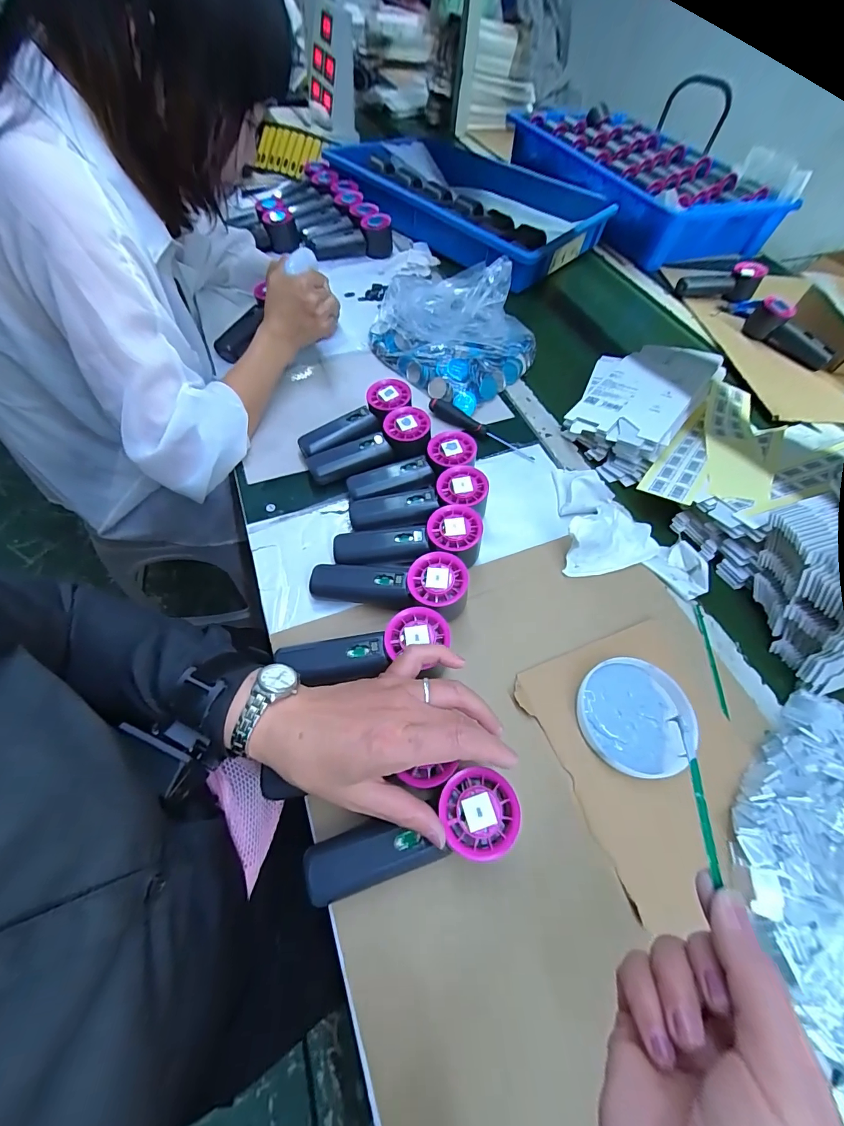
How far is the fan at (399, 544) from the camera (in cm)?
43.6
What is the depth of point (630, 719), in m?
0.363
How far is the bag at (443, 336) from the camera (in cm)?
63.8
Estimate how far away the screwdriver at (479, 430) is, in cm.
56.6
